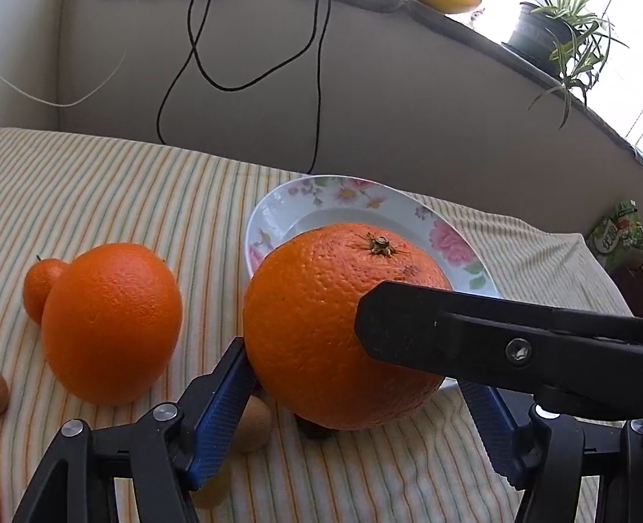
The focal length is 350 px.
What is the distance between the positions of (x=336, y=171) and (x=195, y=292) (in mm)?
386

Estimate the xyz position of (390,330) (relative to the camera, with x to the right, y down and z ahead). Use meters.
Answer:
(0.014, 0.014, 0.071)

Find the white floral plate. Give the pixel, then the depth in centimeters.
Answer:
[341, 203], 25.9 centimeters

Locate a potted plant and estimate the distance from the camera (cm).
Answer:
(556, 27), 34.8 cm

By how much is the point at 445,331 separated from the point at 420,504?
13.4 cm

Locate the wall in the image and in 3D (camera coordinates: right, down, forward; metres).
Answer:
(367,91), at (0.060, -0.232, 0.434)

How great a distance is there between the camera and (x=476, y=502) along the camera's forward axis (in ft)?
0.46

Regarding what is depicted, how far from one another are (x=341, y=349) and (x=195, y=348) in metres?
0.12

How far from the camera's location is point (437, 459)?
0.16 meters

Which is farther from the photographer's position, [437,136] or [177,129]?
[437,136]

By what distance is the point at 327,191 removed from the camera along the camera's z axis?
25.5 cm

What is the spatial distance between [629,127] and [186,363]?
7.358 ft

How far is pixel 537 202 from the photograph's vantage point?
0.61m

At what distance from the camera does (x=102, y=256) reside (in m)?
0.12

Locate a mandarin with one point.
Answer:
[39, 282]

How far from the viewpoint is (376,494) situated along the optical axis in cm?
13.8

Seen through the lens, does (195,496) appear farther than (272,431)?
No

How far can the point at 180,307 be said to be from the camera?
0.15 meters

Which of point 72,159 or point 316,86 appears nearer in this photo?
point 72,159

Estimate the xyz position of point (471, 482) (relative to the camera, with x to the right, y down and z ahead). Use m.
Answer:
(0.078, 0.123, 0.150)

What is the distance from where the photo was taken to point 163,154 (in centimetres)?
26.8
